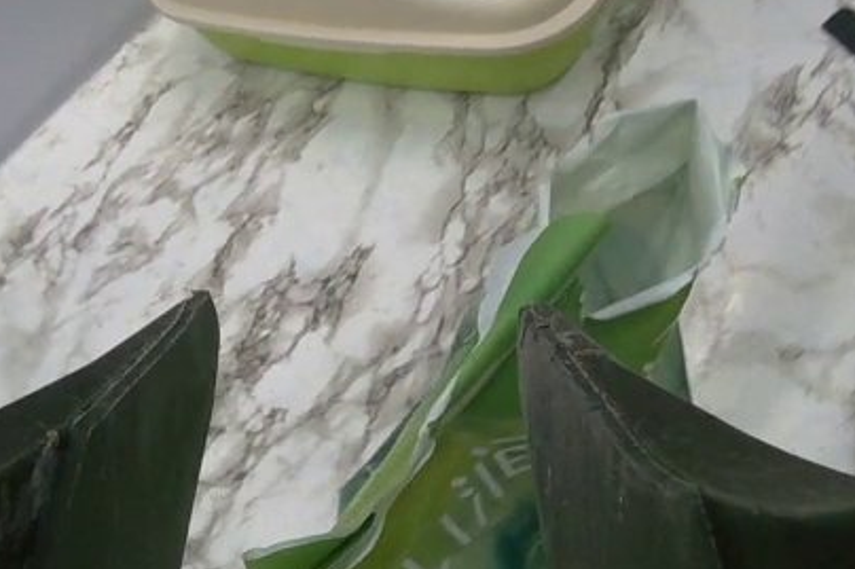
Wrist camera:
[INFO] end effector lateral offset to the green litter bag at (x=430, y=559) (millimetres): 16 to the right
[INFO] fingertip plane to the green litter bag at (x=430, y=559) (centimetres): 1.1
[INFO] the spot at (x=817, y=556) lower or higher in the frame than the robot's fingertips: lower
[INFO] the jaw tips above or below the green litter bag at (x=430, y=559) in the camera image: above
